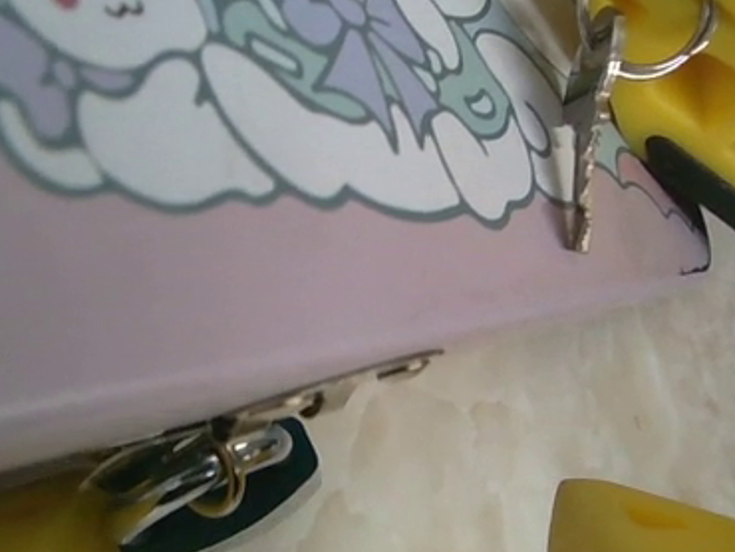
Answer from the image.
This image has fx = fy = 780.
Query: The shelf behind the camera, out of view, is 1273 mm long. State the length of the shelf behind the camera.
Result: 1273 mm
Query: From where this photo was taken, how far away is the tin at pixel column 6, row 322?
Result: 1.5 inches
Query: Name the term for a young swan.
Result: A cygnet
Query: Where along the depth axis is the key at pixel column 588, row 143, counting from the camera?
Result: 3.4 inches
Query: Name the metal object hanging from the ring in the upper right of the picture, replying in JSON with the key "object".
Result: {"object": "key"}
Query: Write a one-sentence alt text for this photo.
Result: A pink box with a cartoon design sits on a pale surface, with a padlock at its front and a key held above it.
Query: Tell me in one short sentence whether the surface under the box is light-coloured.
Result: Yes, the surface under the box is light-coloured.
